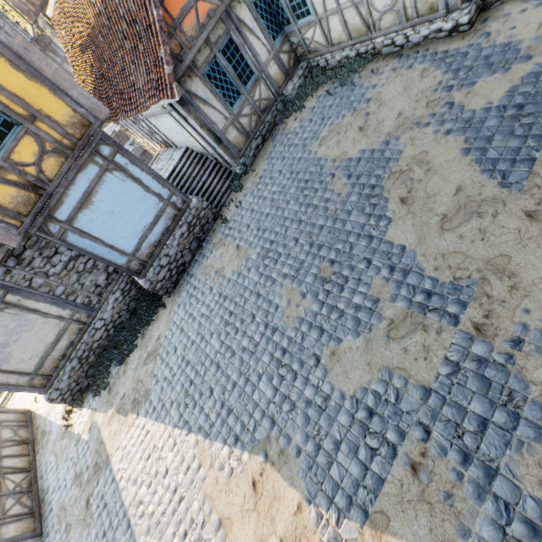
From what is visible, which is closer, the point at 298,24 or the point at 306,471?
the point at 306,471

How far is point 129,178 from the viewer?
7508 mm

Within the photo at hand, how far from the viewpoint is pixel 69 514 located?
751 cm

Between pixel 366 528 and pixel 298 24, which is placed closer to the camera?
pixel 366 528

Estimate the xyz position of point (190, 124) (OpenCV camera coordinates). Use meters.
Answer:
(-2.42, -4.45, 8.21)

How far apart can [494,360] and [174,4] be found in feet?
31.7

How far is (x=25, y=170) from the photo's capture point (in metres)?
6.15

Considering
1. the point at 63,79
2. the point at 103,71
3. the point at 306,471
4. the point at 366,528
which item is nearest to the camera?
the point at 366,528

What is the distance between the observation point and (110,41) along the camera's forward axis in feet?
25.7

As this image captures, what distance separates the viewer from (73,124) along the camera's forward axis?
6.45 meters

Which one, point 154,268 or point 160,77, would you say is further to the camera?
point 154,268

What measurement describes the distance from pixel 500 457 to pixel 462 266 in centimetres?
268

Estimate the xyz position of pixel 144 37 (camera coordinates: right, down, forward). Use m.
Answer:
(-3.05, -5.62, 6.52)

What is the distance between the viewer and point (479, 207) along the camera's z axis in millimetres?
4730

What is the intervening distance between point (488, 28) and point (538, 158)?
4.08m

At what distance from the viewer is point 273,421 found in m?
5.27

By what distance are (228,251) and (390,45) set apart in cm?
748

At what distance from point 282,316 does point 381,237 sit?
271 centimetres

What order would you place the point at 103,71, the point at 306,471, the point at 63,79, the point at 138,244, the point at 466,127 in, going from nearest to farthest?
1. the point at 306,471
2. the point at 466,127
3. the point at 63,79
4. the point at 138,244
5. the point at 103,71

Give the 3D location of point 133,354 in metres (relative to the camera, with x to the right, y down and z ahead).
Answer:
(-4.54, 2.75, 8.94)

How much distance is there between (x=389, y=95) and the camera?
7117 mm

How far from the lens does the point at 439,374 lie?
408cm

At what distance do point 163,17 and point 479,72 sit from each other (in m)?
7.23
